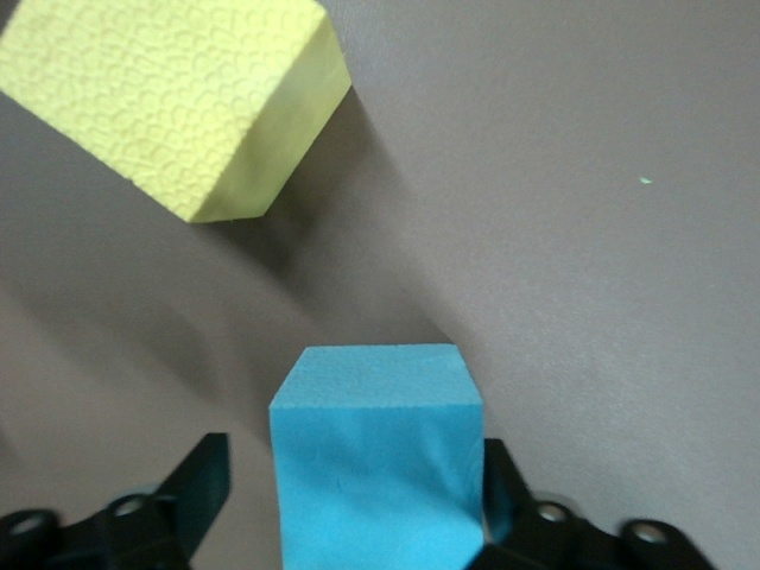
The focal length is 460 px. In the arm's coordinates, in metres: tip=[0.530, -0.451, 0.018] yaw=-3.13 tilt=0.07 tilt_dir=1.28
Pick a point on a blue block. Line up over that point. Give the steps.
Blue block: pixel (378, 424)
Going straight down, the gripper lands at: (354, 464)
Gap right in the image: about 0.009 m
Gap up in the image: about 0.034 m
Image right, in the arm's axes = (cos(yaw), sin(yaw)) = (cos(-3.13), sin(-3.13)) = (-1.000, -0.012)
Image up, in the arm's axes = (-sin(yaw), cos(yaw)) = (0.012, -1.000)
Move = gap right * image right + gap up * image up = 0.009 * (-1.000, -0.012) + 0.034 * (0.012, -1.000) = (-0.009, -0.034) m
New position = tip + move = (0.530, -0.451) + (-0.009, -0.034) = (0.521, -0.485) m
Length of the move = sqrt((-0.009)^2 + (-0.034)^2) = 0.035 m
Already lined up (within 0.02 m)? 0.035 >= 0.02, so no
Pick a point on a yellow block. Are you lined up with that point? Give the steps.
Yellow block: pixel (202, 100)
Going straight down, the gripper lands at: (354, 464)
Gap right in the image: about -0.030 m
Gap up in the image: about 0.114 m
Image right, in the arm's axes = (cos(yaw), sin(yaw)) = (cos(-3.13), sin(-3.13)) = (-1.000, -0.012)
Image up, in the arm's axes = (-sin(yaw), cos(yaw)) = (0.012, -1.000)
Move = gap right * image right + gap up * image up = -0.030 * (-1.000, -0.012) + 0.114 * (0.012, -1.000) = (0.031, -0.114) m
New position = tip + move = (0.530, -0.451) + (0.031, -0.114) = (0.561, -0.565) m
Length of the move = sqrt(0.031^2 + (-0.114)^2) = 0.118 m
Lined up (within 0.02 m)? 0.118 >= 0.02, so no
